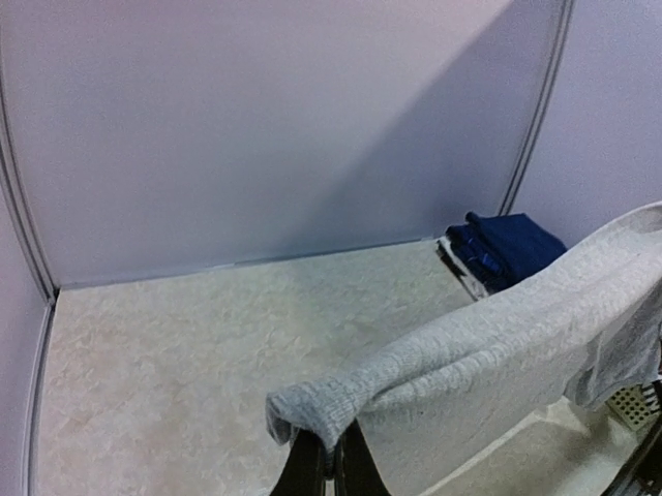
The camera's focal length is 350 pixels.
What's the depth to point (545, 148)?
82.6 centimetres
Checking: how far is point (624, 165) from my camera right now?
61.4 centimetres
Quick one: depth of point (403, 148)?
72.5 centimetres
